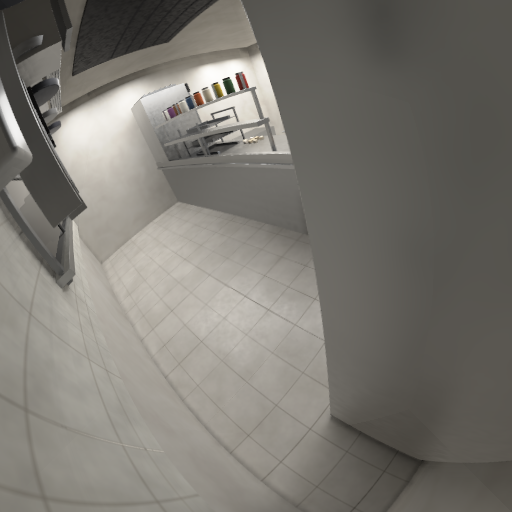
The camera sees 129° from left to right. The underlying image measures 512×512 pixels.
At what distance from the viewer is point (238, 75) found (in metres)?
1.572

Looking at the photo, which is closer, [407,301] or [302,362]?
[407,301]

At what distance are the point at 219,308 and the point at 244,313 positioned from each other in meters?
0.283

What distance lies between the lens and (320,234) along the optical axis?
0.213 m

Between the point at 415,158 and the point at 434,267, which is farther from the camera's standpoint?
the point at 434,267

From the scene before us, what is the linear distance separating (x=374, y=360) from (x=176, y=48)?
4.821 metres

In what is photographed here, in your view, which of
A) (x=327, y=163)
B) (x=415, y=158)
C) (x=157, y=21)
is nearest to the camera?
(x=415, y=158)

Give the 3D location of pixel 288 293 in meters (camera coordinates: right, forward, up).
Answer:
(0.298, 2.046, -0.344)

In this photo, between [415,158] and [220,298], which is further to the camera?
[220,298]

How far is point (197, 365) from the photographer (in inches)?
68.73

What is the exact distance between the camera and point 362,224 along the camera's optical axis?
0.169m

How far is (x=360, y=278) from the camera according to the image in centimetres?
21.2

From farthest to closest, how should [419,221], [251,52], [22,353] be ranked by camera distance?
1. [251,52]
2. [22,353]
3. [419,221]

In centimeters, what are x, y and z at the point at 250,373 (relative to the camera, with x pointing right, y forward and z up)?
(-4.2, 157.9, -90.1)

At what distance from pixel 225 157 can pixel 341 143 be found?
259.3cm

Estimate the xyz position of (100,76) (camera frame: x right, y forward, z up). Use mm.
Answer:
(-2466, 2173, 2847)

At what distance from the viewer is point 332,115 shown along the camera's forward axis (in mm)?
123

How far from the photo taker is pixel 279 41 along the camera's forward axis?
0.101 metres

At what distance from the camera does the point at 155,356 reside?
1917 mm

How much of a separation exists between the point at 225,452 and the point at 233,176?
277.5cm

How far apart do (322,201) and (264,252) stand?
238.5 centimetres

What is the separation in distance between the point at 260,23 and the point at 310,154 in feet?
0.357

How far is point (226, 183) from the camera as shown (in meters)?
2.873
